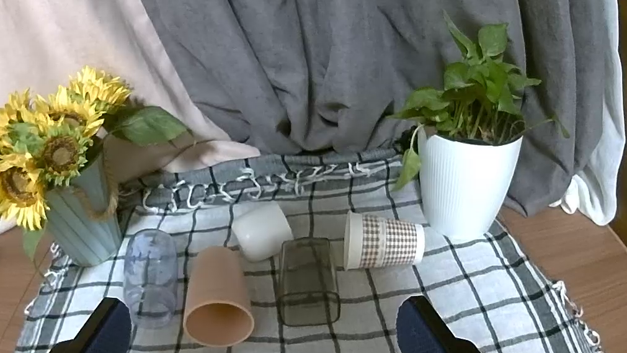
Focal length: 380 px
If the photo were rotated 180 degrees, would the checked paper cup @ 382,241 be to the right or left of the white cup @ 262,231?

Left

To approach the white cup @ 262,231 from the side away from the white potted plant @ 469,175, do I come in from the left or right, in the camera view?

Left

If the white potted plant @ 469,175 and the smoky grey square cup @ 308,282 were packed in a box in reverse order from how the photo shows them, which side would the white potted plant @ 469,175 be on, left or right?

Left

